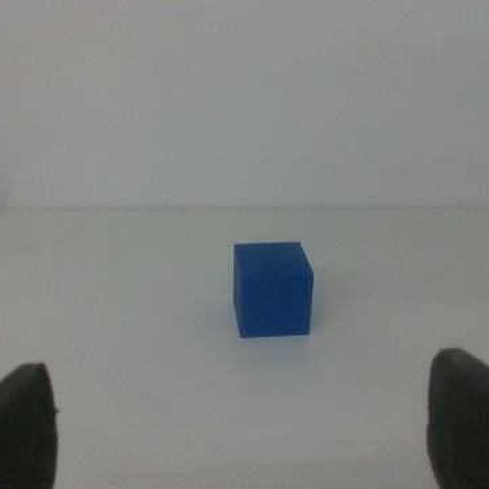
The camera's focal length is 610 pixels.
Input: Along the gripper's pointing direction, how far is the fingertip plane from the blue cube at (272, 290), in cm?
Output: ~27.5 cm
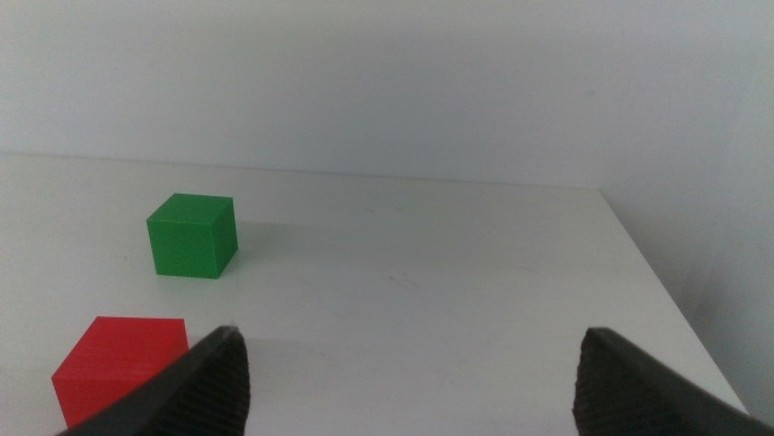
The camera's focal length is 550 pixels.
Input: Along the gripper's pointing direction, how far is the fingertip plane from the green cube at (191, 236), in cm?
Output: ~29.2 cm
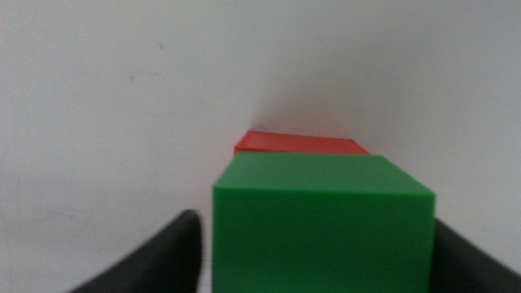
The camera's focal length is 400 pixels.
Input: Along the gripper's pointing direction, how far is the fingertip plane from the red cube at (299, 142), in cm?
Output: ~5.9 cm
